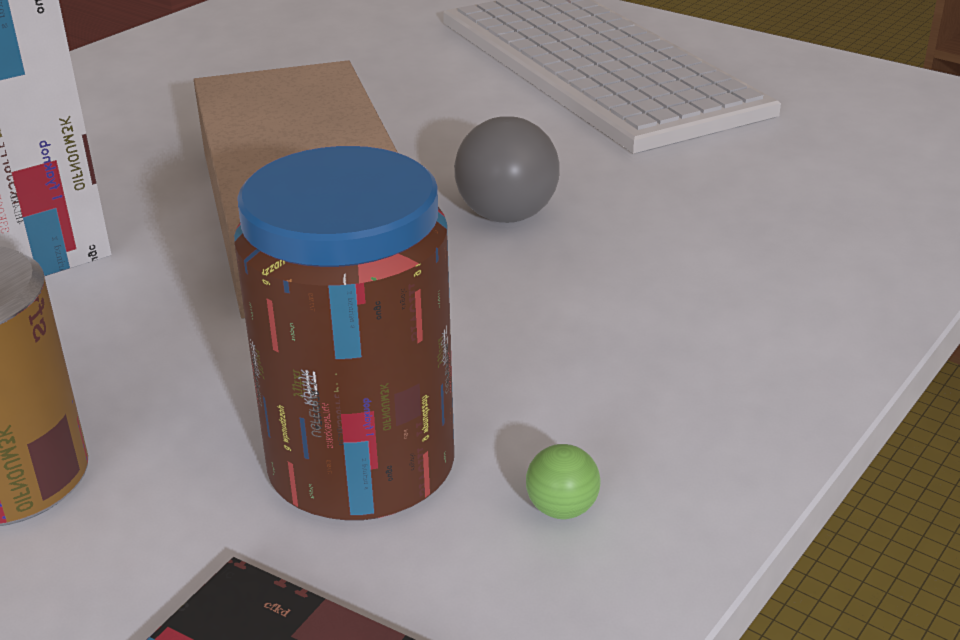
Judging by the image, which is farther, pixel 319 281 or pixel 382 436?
pixel 382 436

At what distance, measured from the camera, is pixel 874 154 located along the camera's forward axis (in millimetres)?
861

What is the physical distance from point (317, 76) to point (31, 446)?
0.385m

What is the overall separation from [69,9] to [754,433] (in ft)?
5.560

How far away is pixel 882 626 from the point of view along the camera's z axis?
1.714 metres

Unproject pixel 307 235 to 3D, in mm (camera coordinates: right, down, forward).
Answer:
(-67, -33, 474)

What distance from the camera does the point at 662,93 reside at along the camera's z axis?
35.93 inches

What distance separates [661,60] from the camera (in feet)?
3.179

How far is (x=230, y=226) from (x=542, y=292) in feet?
0.599

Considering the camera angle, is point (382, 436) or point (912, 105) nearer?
point (382, 436)

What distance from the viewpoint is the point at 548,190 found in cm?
75.9

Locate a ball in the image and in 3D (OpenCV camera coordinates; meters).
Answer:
(563,481), at (0.036, 0.071, 0.535)

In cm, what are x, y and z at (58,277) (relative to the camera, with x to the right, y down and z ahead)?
(-25.4, -2.6, 73.7)

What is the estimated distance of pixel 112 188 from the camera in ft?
2.733

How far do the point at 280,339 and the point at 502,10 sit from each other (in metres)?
0.637

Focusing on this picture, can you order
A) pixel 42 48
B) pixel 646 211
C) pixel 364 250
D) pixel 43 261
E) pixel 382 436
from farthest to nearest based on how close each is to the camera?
pixel 646 211
pixel 43 261
pixel 42 48
pixel 382 436
pixel 364 250

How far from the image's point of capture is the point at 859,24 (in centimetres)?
368.2

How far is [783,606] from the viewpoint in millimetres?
1747
